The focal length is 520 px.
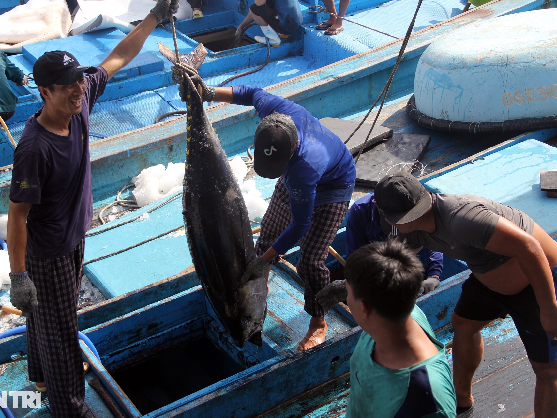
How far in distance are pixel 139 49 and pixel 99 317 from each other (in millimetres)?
1713

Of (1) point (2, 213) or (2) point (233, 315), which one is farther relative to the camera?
(1) point (2, 213)

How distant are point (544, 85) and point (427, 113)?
3.80 feet

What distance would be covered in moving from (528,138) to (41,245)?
14.3 feet

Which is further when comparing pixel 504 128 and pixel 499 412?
pixel 504 128

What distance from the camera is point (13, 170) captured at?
7.37ft

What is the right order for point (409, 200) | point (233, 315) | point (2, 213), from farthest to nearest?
1. point (2, 213)
2. point (233, 315)
3. point (409, 200)

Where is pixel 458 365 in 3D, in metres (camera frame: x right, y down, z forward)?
(0.94, 0.82, 2.74)

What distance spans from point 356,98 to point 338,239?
276cm

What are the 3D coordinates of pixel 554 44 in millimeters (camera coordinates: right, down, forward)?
(2614, -1556, 4984)

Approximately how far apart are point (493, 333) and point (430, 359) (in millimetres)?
2011

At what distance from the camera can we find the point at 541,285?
2.16 meters

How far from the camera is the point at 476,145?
553cm

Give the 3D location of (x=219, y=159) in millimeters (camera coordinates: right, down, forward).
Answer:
(-296, -249, 2615)

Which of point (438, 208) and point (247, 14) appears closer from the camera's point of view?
point (438, 208)

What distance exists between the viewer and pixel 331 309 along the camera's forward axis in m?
3.53

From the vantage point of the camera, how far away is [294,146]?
8.60 ft

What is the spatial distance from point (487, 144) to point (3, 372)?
15.9ft

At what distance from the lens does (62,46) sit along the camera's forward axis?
7177mm

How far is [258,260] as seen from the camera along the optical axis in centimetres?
272

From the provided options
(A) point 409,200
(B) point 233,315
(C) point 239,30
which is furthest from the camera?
(C) point 239,30

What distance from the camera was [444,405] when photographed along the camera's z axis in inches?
59.7

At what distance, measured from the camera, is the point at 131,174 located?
201 inches
